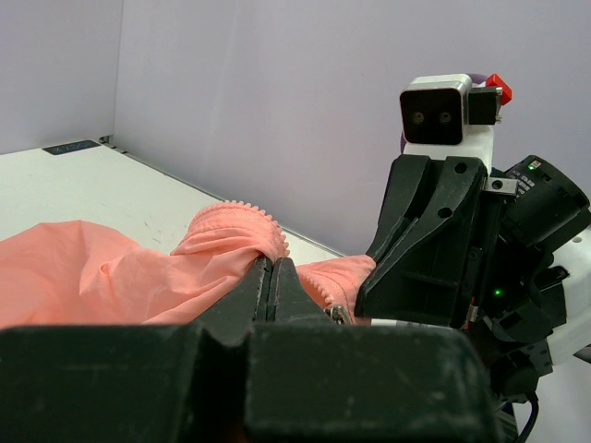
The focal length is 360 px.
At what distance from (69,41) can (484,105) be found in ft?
2.292

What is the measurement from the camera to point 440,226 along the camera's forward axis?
0.642 feet

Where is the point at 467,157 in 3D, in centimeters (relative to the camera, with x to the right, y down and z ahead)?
(10.5, -4.0, 21.1)

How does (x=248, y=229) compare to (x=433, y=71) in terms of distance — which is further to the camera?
(x=433, y=71)

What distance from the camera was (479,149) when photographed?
0.224 m

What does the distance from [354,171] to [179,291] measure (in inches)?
21.76

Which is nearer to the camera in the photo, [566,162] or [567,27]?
[567,27]

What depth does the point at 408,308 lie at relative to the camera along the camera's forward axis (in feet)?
0.633

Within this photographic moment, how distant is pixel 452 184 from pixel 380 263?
0.068 meters

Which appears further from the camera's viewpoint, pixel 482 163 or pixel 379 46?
pixel 379 46

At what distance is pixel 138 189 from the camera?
0.642m

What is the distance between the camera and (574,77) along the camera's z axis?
496mm

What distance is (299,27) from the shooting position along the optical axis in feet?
1.963

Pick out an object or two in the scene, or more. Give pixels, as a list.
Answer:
- jacket (111, 273)

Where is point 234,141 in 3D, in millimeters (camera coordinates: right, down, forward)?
(-108, -165, 716)

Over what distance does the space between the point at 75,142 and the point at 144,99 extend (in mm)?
165

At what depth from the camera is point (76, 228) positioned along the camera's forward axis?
0.370m

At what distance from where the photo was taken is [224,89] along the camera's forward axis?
684 millimetres
